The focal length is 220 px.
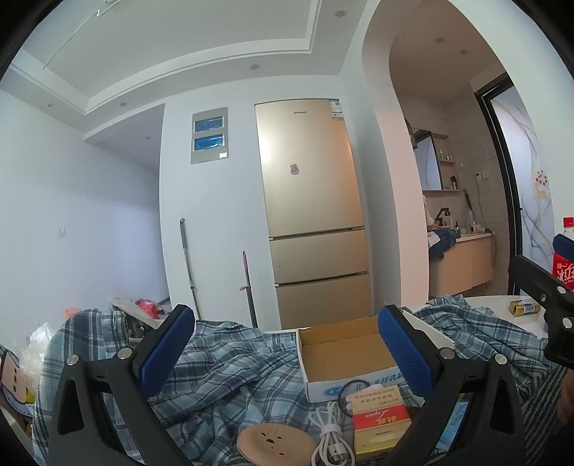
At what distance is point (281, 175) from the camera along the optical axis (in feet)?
3.72

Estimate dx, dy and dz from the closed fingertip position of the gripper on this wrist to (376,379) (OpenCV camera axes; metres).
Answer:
(0.120, 0.148, 0.104)

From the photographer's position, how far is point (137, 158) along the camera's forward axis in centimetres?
264.2

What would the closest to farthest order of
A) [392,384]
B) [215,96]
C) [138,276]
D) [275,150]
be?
[392,384], [275,150], [215,96], [138,276]

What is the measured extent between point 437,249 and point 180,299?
1976mm

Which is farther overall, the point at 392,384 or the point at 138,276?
the point at 138,276

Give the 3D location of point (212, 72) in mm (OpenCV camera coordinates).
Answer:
(-654, -1487, 1423)

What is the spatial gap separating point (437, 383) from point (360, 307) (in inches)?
47.30

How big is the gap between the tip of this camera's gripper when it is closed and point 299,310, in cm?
107.3

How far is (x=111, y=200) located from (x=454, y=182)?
4.03 m

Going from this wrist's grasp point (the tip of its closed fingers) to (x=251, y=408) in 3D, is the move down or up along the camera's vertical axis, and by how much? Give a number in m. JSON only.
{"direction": "down", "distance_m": 0.172}

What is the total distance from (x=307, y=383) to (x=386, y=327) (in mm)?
195

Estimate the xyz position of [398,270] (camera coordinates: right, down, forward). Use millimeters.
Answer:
(709, 182, 1274)

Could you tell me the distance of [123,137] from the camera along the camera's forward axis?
1.96 m

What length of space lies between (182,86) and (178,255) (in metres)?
1.56

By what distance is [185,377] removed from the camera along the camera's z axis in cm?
26.3

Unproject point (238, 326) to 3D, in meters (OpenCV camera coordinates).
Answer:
(-0.112, 0.196, 0.480)

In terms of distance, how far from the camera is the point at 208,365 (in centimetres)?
32.5

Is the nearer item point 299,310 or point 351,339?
point 351,339

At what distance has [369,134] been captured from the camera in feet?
4.54

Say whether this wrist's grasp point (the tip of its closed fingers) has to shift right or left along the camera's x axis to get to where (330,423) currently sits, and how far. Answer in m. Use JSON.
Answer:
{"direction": "right", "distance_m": 0.046}

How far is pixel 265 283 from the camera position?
165.2 cm

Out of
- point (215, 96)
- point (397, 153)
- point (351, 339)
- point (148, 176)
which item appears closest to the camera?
point (351, 339)

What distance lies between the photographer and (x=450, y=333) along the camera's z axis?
32.1cm

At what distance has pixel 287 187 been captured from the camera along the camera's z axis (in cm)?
113.5

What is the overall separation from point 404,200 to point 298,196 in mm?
678

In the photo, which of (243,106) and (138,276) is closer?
(243,106)
